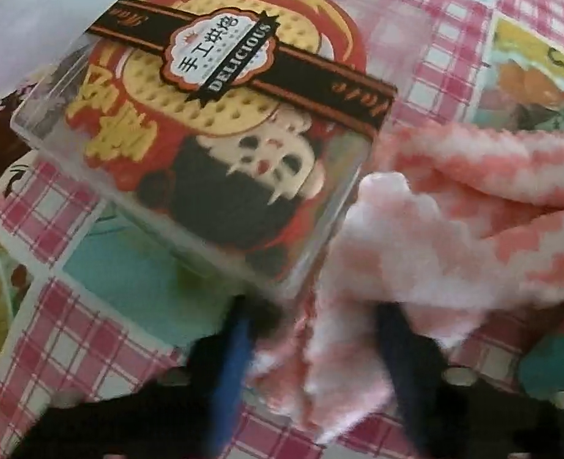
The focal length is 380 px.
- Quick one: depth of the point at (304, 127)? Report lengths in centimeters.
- about 8.2 centimeters
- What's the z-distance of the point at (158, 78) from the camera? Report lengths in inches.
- about 3.4 inches
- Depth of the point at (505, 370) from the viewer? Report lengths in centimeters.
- about 11.7 centimeters
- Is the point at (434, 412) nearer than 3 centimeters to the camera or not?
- no
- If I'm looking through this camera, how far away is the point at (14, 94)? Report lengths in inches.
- about 6.1 inches
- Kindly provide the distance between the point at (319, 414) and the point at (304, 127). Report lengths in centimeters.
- about 8.5 centimeters
